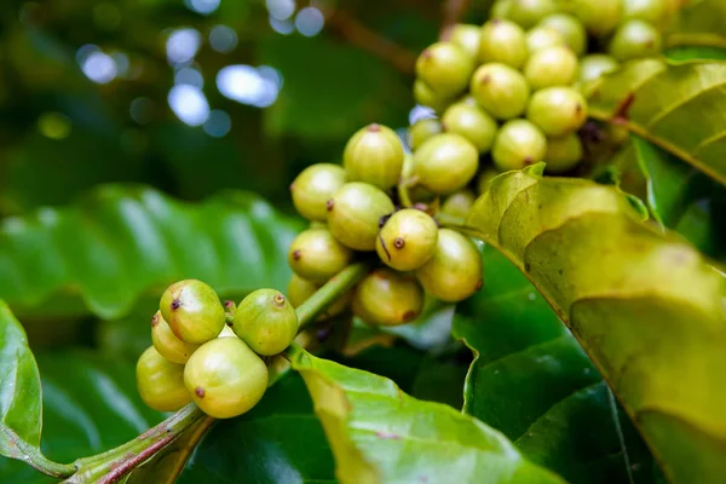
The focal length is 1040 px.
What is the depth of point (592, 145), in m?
0.228
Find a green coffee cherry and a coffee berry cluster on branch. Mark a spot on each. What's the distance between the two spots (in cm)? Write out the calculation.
Green coffee cherry: pixel (225, 378), depth: about 16.3 cm
Coffee berry cluster on branch: pixel (213, 349), depth: about 16.5 cm
Offset across the image: about 0.5 cm
Depth offset = 16.5 - 16.3 = 0.2 cm
Straight-line distance = sqrt(offset across the image^2 + depth offset^2) = sqrt(0.5^2 + 0.2^2) = 0.5 cm
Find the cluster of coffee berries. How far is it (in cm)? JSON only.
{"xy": [382, 226], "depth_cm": 18.5}
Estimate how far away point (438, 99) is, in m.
0.225
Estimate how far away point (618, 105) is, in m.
0.216
